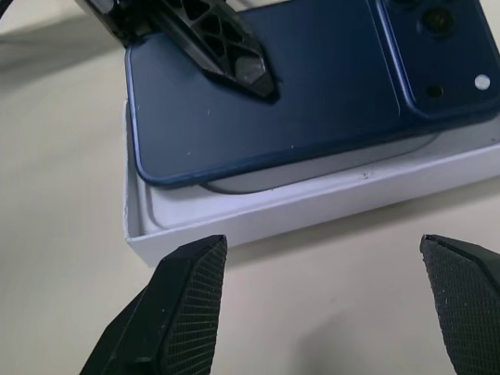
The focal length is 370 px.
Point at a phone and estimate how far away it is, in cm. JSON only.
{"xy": [374, 71], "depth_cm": 15.0}
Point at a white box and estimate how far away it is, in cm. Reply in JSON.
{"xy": [163, 218], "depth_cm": 15.4}
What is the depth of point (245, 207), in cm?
15.4
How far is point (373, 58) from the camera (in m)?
0.152
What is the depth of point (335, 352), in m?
0.132
